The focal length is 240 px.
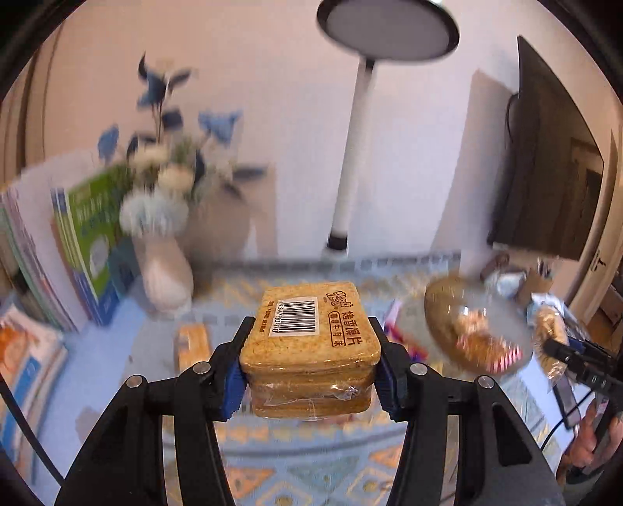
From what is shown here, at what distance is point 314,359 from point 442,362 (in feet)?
1.22

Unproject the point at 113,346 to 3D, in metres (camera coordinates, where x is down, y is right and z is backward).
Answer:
(0.140, -0.319, -0.275)

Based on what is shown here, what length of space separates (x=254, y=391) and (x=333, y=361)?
0.111 ft

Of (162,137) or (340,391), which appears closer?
(340,391)

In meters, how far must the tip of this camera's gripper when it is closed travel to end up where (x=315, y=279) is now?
0.28

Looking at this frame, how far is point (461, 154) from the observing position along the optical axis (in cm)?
40.9

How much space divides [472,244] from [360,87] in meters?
0.50

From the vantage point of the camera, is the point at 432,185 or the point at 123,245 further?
the point at 432,185

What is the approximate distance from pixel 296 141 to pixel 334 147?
0.07m

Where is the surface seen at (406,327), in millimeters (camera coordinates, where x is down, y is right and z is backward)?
(126, 184, -412)

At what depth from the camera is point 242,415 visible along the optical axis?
24.3cm

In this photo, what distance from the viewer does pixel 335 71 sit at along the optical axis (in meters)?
0.31

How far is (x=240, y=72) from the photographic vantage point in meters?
0.29

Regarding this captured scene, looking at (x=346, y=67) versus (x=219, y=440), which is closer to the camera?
(x=219, y=440)

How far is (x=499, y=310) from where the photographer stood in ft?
1.33

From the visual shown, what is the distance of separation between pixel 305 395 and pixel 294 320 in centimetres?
3.3

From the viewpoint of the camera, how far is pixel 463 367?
0.30 metres

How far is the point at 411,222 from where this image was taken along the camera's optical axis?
0.48m

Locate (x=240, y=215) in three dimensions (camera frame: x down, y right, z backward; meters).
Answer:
(-0.083, -0.127, -0.425)

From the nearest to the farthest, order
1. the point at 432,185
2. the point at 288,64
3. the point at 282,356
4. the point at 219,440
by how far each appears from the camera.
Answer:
the point at 282,356, the point at 219,440, the point at 288,64, the point at 432,185

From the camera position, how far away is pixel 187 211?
0.30 m

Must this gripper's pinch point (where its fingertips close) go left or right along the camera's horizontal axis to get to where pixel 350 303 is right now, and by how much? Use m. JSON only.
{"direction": "right", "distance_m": 0.021}

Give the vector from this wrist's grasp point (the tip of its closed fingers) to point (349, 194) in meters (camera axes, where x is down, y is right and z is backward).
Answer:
(-0.134, 0.062, -0.219)

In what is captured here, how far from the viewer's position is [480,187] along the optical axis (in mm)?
451

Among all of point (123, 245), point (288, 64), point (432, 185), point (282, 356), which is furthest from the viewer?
point (432, 185)

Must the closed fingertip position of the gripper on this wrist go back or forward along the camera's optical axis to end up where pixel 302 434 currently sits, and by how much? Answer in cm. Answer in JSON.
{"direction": "forward", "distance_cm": 10.0}

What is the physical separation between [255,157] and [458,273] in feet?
1.73
